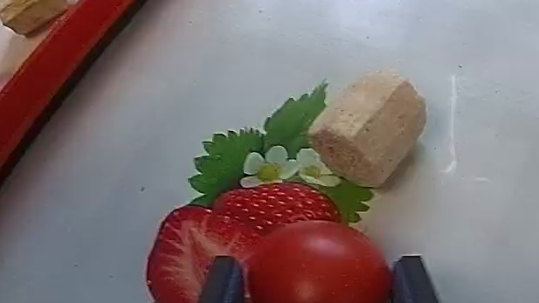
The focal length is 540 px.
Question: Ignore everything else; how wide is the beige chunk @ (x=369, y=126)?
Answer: ~3.2 centimeters

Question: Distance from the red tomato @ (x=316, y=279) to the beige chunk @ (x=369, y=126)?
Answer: ~4.5 centimeters

